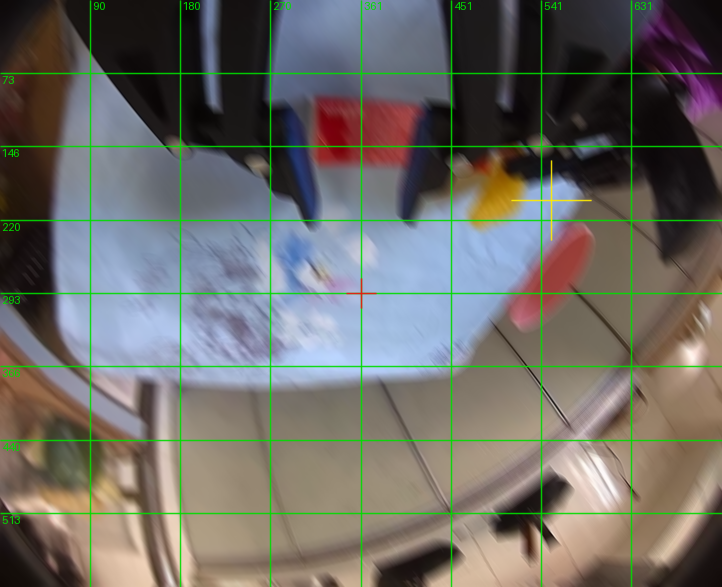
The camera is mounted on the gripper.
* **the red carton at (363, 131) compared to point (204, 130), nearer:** Point (204, 130).
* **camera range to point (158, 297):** 6.9 inches.
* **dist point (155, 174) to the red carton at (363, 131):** 5.1 inches.
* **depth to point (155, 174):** 4.9 inches.
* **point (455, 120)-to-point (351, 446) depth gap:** 22.8 inches.
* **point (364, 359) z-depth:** 12.6 inches.
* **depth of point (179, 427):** 29.2 inches.
